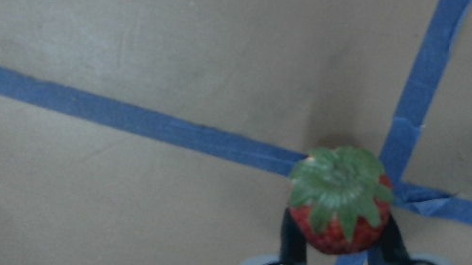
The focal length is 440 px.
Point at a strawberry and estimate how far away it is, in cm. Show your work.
Position in the image: (343, 189)
Endpoints: (341, 147), (341, 253)
Span in the image = 253 - 147 = 106 px
Real span ~ 3.1 cm
Depth = focal length * real span / span in the image = 440 * 3.1 / 106 = 12.9 cm
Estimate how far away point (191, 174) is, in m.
0.151
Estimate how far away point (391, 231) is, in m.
0.138
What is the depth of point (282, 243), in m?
0.135
